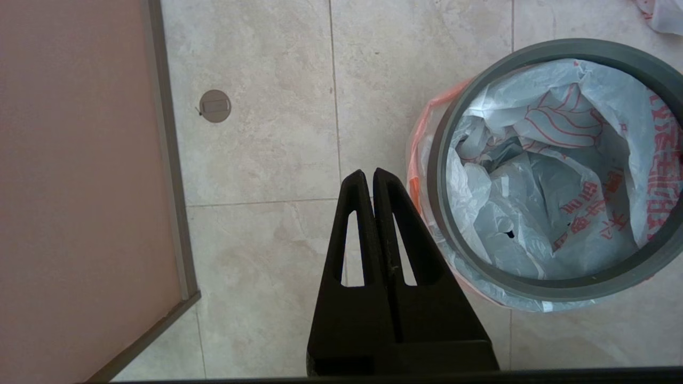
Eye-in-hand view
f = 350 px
distance from the surface at [108, 364] to the surface at [532, 164] in inches? ~24.8 inches
How much farther from the viewer is the surface at [215, 240] than the surface at [105, 370] in inches? ~8.3 inches
Guess how far the surface at [309, 262] is from the lens. Answer in inches. ~26.0 inches
which one is more distant the surface at [532, 164] or the surface at [560, 118] the surface at [532, 164]
What's the z-distance of the surface at [108, 364] from the camera in inches? ~18.6 inches
Range to the surface at [150, 33] in inches? ~23.6 inches
how far away is the surface at [105, 370] from the surface at [150, 33]
Answer in inches. ~21.1 inches
